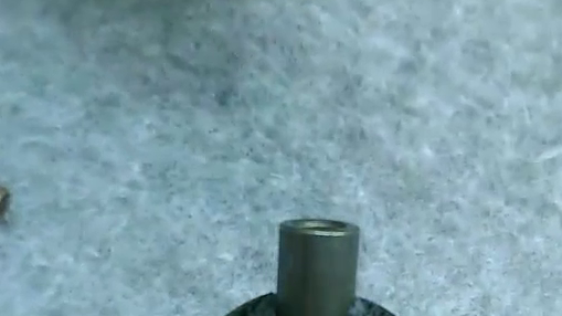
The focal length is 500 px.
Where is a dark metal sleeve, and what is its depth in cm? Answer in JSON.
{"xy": [318, 254], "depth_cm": 9.8}
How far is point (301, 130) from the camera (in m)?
0.152
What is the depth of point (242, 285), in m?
0.154
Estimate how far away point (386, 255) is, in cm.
15.5
